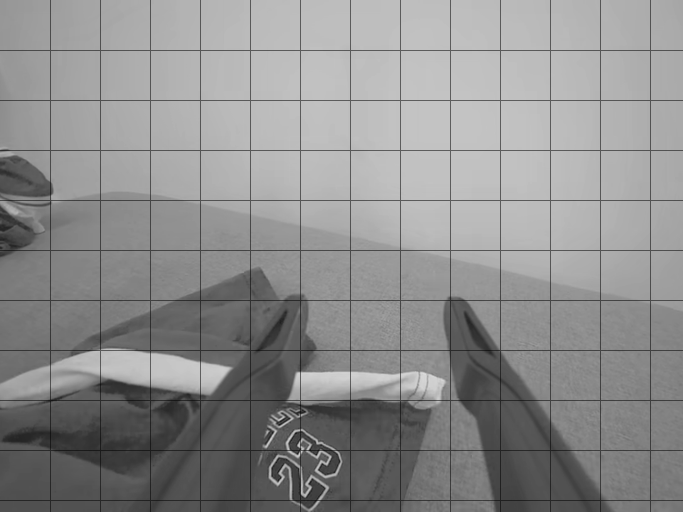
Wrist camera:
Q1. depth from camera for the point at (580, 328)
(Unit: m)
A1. 0.312 m

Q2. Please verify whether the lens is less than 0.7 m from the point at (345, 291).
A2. yes

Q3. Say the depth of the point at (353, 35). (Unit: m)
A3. 0.553 m

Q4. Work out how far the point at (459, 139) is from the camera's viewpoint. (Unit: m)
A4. 0.544 m

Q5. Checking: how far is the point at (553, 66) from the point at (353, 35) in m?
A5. 0.305 m

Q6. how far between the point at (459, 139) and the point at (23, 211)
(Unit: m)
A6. 0.590 m

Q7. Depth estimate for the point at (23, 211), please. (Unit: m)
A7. 0.441 m

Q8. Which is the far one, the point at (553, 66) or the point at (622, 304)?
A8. the point at (553, 66)

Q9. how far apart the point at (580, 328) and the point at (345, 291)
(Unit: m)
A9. 0.229 m

